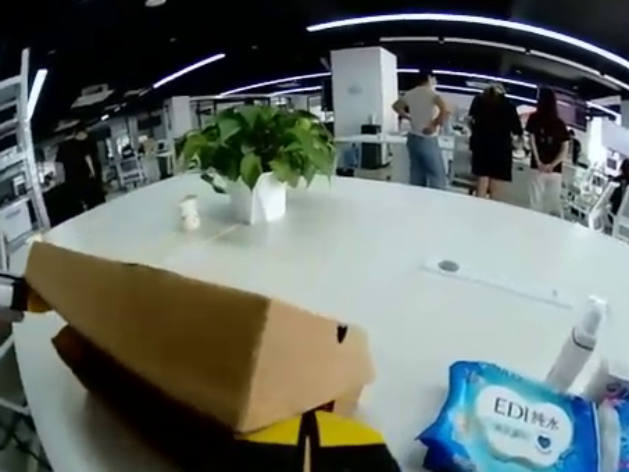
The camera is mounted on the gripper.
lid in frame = Yes
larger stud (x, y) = No larger stud visible
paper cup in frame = Yes
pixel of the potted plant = (x=258, y=154)
